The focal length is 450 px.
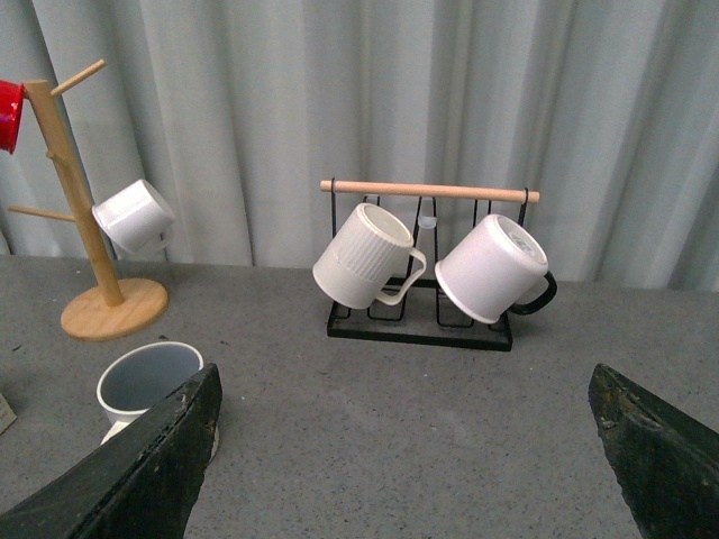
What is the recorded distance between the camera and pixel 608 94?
549mm

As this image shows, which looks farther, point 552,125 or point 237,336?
point 552,125

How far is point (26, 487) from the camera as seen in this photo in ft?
1.248

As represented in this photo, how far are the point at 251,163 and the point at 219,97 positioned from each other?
0.321 ft

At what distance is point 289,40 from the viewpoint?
532 millimetres

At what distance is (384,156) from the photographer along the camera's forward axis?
621mm

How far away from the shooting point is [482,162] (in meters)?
0.621

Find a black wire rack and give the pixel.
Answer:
(418, 337)

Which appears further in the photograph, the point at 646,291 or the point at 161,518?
the point at 646,291

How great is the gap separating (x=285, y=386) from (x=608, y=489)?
0.316 m

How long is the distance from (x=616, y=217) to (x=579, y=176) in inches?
4.29

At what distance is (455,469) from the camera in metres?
0.395

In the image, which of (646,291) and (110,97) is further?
(646,291)

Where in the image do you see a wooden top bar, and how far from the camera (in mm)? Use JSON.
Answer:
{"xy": [427, 190], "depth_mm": 515}

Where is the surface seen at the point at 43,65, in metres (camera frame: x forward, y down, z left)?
(0.566, -0.268, 0.404)

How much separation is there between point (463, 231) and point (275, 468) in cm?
36.0

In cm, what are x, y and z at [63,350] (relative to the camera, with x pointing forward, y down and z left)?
(53.2, 9.1, 35.6)

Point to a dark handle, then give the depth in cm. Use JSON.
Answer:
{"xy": [542, 297], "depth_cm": 50.6}

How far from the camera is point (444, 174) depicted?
25.26 inches

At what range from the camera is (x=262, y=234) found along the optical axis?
69.2 centimetres

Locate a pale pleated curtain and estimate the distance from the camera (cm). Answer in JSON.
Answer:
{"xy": [337, 90], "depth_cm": 56.5}
